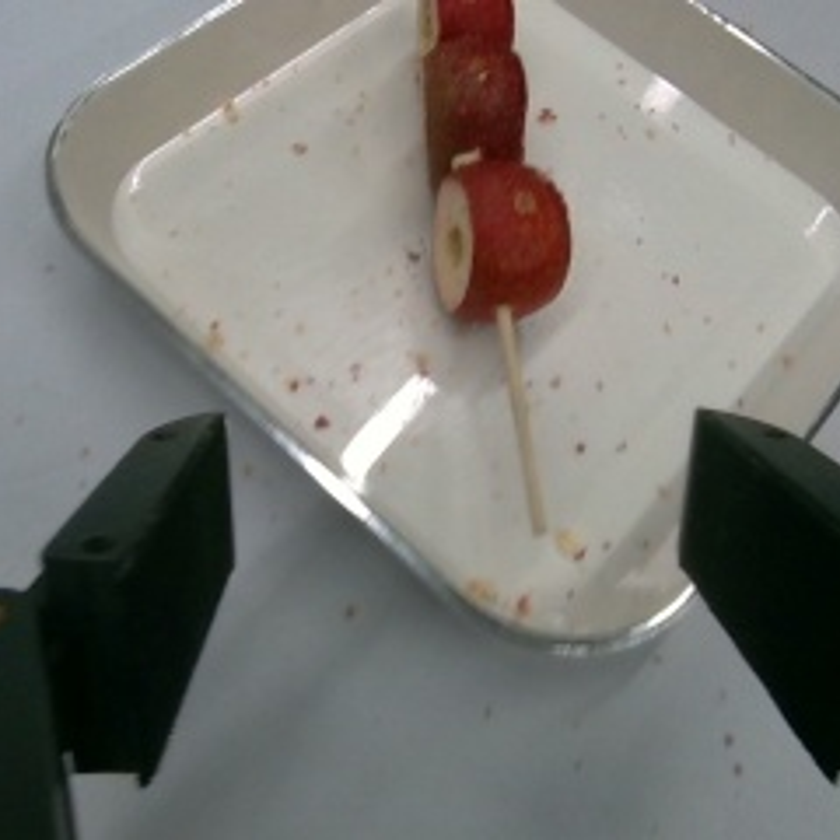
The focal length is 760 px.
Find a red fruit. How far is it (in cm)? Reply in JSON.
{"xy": [505, 246], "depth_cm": 14.0}
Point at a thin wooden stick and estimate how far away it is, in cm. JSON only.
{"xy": [505, 309], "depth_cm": 14.5}
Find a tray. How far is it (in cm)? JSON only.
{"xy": [239, 194], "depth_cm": 16.6}
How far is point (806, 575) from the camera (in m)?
0.076
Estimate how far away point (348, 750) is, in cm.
12.8
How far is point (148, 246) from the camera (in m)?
0.159
